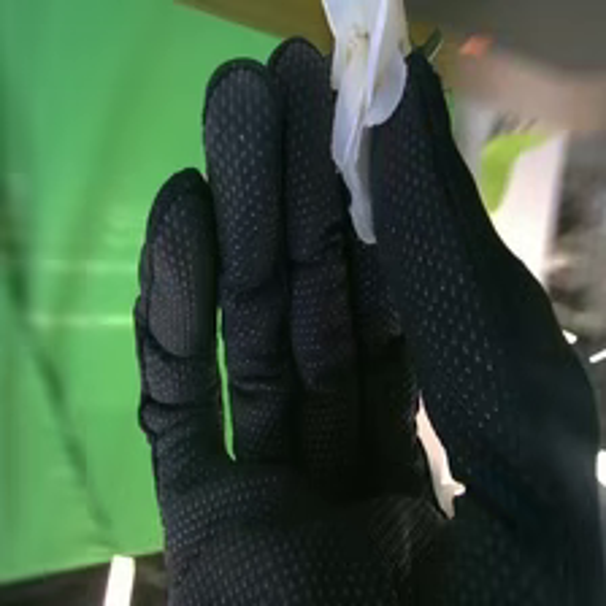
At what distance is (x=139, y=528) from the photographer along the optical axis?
4.025ft

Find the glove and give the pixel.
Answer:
(258, 534)

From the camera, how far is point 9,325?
98.0cm

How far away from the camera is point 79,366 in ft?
3.522

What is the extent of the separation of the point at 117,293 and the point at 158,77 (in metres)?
0.454

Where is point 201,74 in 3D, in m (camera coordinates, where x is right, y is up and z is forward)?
(-0.378, 0.461, 1.101)

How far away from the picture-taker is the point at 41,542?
1105 millimetres

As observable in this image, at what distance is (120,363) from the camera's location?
1.123 meters

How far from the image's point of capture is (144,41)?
40.20 inches

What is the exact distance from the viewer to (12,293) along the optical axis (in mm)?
970

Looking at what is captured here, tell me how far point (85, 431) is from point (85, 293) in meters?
0.292

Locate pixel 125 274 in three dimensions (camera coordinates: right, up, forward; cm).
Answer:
(-64.7, 5.3, 109.1)

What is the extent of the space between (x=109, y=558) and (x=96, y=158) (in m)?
0.867

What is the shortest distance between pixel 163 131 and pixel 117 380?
1.780ft

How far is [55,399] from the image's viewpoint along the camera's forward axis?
3.474 ft
